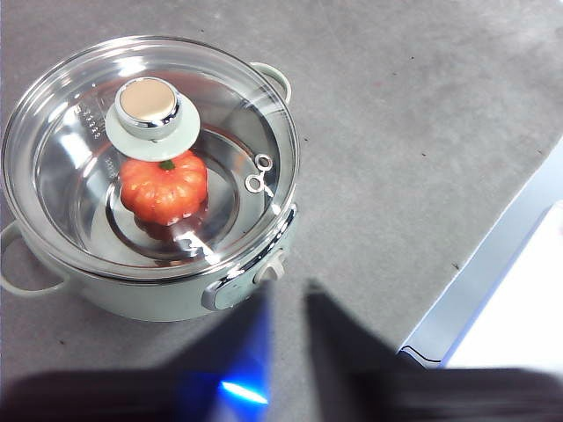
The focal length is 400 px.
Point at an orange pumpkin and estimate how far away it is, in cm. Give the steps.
Location: (163, 186)
Edge pixels: (120, 196), (206, 183)
Apparent size = sqrt((206 - 120)**2 + (196 - 183)**2) = 87 px
Real size ~ 7.9 cm
Depth = focal length * real size / apparent size = 400 * 7.9 / 87 = 36.3 cm
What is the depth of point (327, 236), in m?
0.480
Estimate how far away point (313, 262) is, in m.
0.464
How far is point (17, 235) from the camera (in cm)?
32.6
